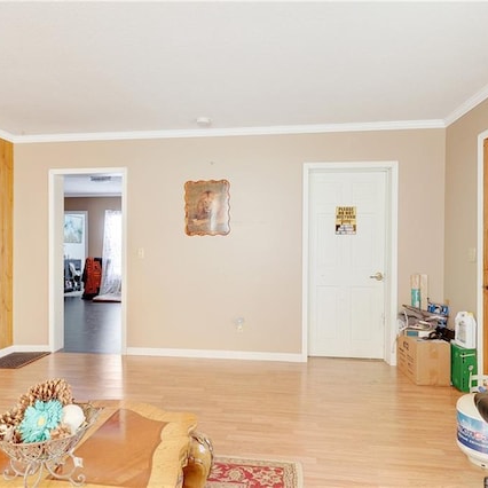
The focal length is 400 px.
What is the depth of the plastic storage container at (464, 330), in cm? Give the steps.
Opposite edges: (465, 311), (465, 348)
True size ≈ 31.3 cm
Apparent size = 348 - 311 = 37 px
Depth = focal length × true size / apparent size = 400 × 31.3 / 37 = 338.4 cm
